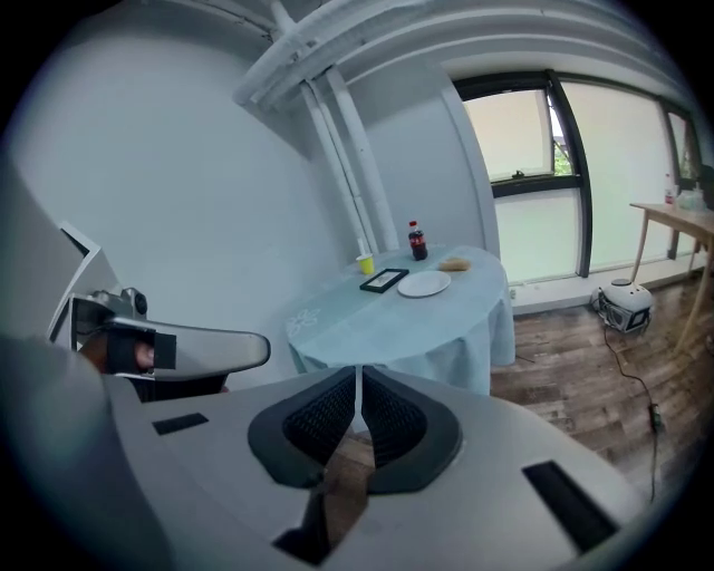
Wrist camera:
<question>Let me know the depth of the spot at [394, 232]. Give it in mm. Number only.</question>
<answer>966</answer>
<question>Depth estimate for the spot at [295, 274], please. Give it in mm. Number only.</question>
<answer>938</answer>
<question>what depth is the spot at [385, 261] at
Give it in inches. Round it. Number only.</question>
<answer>32</answer>
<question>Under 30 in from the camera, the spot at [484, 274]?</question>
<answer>yep</answer>
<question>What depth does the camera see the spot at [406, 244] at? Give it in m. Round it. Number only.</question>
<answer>1.11</answer>
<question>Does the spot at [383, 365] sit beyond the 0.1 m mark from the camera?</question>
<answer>yep</answer>
